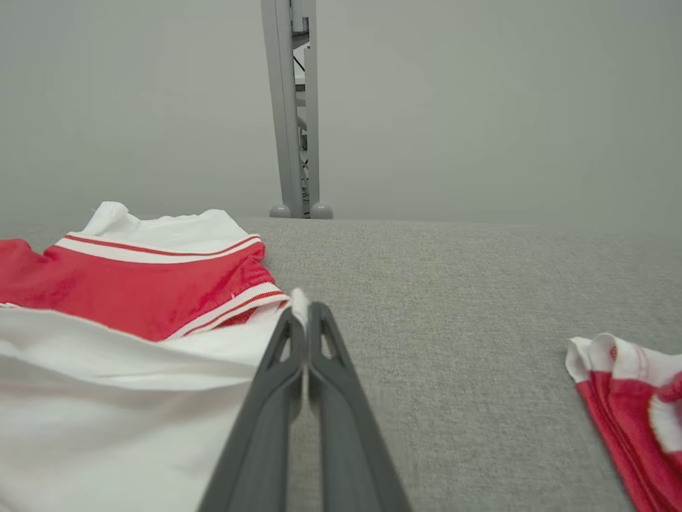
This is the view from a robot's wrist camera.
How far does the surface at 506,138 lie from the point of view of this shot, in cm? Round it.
55 cm from the camera.
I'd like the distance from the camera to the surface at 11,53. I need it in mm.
It's 476 mm away.
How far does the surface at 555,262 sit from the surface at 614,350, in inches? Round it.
That's roughly 5 in.
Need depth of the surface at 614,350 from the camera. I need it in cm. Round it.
About 16 cm from the camera.
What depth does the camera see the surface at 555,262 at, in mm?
Close to 271 mm.
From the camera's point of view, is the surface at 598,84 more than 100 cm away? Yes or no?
no
